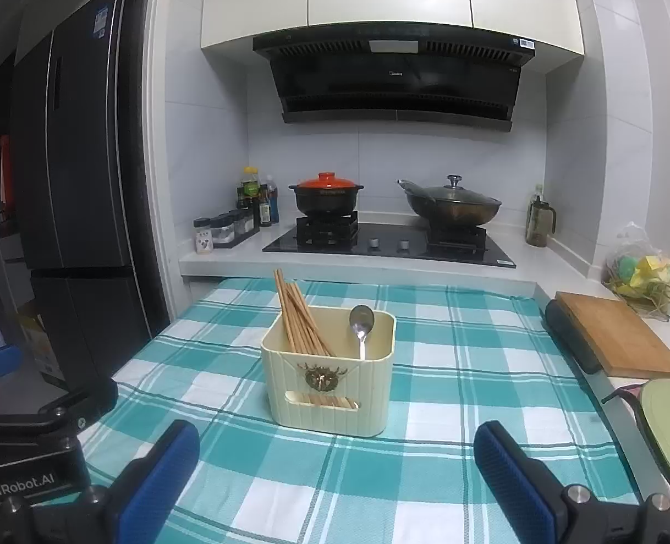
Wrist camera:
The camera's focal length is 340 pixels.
Distance, the cream utensil holder at (328,379) to the teal checked tablecloth at (396,492)? (in m) Roughly is fine. Answer in JSON.
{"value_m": 0.16}
What's the difference between how far the stove at (388,242) is and how far the cream utensil holder at (328,379) is from the camera? (in m) Roughly is fine. Answer in JSON.
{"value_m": 0.71}
Depth reading at the metal spoon at (362,330)? (in m) Roughly is fine. Answer in JSON.
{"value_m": 0.47}
